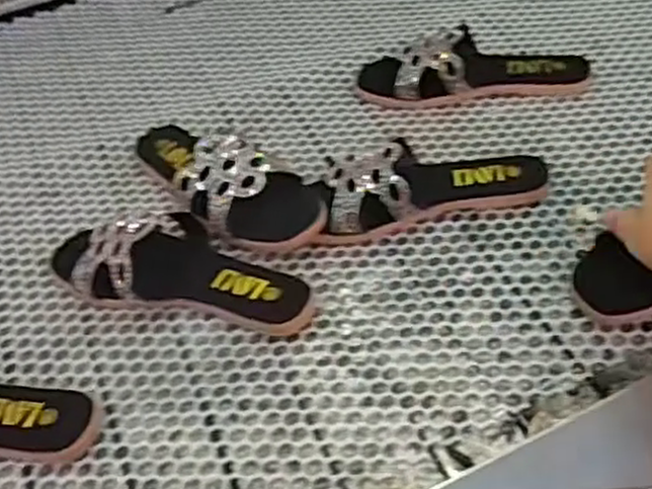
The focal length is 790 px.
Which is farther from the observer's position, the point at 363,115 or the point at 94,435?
the point at 363,115

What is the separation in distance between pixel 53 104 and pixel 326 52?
0.311 m

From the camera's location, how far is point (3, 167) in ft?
2.767

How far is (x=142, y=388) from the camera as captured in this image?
2.031 ft

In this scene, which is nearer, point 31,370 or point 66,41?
point 31,370

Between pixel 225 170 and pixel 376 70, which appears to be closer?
pixel 225 170

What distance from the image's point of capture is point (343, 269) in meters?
0.674

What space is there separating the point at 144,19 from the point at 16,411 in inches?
22.54

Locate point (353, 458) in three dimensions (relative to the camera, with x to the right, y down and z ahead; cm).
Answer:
(1.9, 14.9, 54.6)

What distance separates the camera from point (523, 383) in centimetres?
56.6

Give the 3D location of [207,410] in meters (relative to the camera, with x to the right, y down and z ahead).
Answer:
(-0.088, 0.124, 0.594)

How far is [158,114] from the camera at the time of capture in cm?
86.2

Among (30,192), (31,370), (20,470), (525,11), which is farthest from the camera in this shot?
(525,11)

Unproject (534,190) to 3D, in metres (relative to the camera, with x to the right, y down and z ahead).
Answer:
(0.186, -0.048, 0.694)

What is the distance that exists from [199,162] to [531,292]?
30.0 centimetres

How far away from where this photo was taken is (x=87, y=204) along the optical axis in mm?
788

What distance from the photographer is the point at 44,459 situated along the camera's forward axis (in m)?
0.586

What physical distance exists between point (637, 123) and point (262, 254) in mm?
383

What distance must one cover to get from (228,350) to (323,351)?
0.078 meters

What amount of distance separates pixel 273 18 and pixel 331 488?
2.062 feet

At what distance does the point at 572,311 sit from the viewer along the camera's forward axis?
1.979 ft

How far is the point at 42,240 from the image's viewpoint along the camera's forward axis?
76.0 centimetres

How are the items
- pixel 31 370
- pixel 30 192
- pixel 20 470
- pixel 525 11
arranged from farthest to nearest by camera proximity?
pixel 525 11 > pixel 30 192 > pixel 31 370 > pixel 20 470
